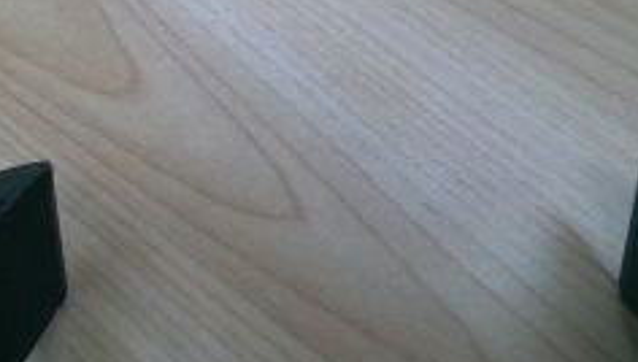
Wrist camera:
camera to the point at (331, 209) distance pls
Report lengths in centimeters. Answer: 10.3 cm
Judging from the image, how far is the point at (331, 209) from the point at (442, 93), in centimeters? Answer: 3.2 cm
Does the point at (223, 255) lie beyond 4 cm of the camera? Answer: yes
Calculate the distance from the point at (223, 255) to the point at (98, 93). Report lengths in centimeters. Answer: 3.9 cm
